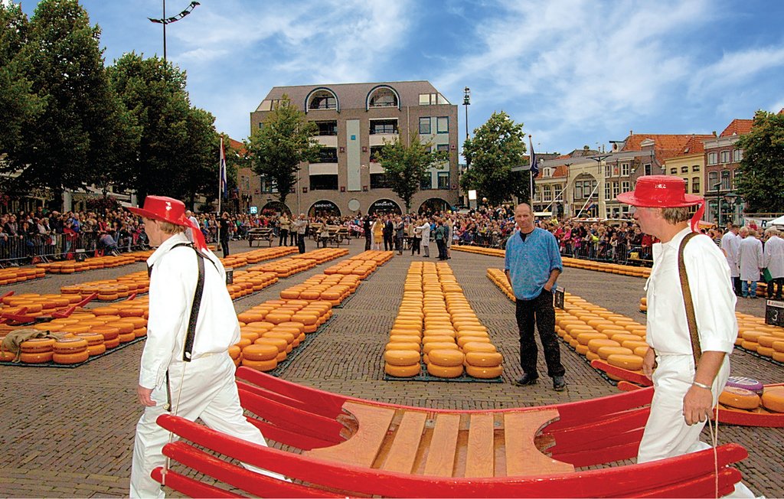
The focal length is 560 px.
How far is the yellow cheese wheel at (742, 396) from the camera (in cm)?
501.2
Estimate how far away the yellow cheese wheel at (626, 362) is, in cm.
622.3
